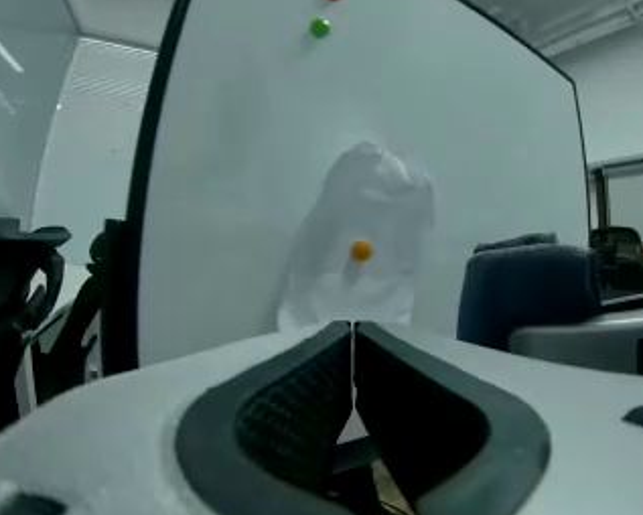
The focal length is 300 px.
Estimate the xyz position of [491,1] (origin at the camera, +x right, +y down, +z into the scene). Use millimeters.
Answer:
(1747, -2538, 2112)

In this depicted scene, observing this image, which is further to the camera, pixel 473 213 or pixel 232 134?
pixel 473 213

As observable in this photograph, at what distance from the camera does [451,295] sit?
0.526m

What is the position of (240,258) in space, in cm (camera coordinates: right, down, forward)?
(-9.7, 0.3, 36.8)

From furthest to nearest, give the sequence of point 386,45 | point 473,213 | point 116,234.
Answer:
point 473,213 > point 386,45 > point 116,234

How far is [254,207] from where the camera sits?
369 mm

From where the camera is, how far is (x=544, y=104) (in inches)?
26.67

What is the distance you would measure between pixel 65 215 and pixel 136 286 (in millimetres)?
2161

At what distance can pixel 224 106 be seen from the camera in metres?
0.339

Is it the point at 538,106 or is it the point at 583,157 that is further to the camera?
the point at 583,157

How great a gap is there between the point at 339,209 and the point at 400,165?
129mm

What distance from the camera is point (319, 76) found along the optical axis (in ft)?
1.267

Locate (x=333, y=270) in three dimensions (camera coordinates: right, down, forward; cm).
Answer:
(1.6, 1.8, 42.1)

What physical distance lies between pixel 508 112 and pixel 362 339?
2.421ft

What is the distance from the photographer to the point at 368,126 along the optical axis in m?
0.425

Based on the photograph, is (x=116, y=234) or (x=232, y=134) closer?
(x=116, y=234)

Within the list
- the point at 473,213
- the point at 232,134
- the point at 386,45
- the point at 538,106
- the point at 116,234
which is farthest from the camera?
the point at 538,106

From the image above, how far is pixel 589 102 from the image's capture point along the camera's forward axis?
69.77 inches

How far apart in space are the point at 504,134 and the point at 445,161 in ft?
0.761

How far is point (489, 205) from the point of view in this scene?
0.563 metres

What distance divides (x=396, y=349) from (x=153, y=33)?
8.920 ft

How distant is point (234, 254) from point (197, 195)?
0.265 ft

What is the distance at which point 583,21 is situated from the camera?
1380 mm
